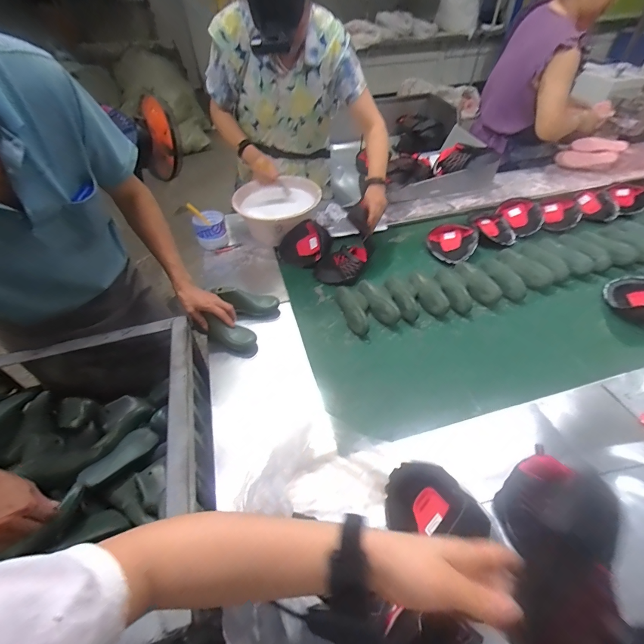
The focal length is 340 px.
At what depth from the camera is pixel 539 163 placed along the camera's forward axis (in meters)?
1.57

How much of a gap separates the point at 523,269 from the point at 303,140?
33.32 inches

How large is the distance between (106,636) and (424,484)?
483 mm

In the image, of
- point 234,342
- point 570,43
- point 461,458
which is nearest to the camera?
point 461,458

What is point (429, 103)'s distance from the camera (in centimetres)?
178.4

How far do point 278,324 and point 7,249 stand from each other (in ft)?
1.92

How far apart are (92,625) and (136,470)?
64.0cm

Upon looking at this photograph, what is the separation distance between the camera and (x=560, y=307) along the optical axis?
979 mm

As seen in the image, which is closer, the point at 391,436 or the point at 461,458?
the point at 461,458

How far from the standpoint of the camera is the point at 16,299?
0.68 metres

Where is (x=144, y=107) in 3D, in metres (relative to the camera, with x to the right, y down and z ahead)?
(-0.709, -0.855, 1.361)

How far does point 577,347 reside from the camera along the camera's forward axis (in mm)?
893

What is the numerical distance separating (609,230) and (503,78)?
83.0cm

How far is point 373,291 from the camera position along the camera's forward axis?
99.7 cm

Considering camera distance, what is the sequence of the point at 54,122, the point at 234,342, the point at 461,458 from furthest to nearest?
the point at 234,342
the point at 461,458
the point at 54,122

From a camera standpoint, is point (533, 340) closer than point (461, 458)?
No

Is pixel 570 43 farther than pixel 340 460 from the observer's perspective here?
Yes

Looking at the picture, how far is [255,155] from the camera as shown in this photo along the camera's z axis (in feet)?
3.87

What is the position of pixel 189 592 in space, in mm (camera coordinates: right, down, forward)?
(-110, 223, 281)

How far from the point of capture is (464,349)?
922 mm

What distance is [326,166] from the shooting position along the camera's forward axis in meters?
1.37

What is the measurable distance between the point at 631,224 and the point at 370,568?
1.52 meters

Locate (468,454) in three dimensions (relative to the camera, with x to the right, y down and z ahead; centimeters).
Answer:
(29.4, 26.6, 68.5)
